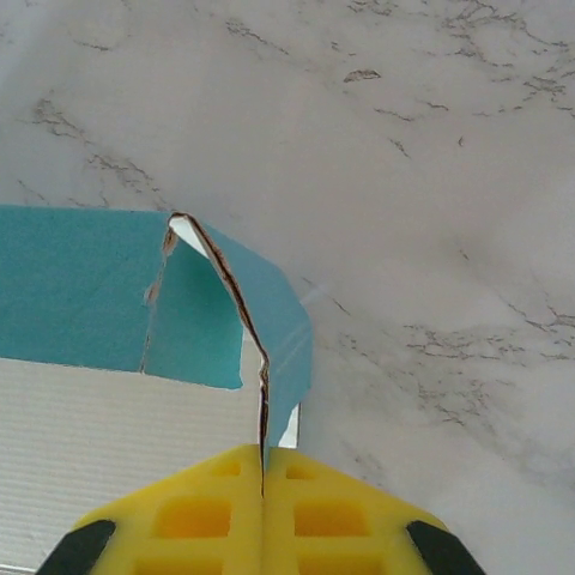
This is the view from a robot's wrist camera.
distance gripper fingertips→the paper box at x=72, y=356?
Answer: Something like 4.3 cm.
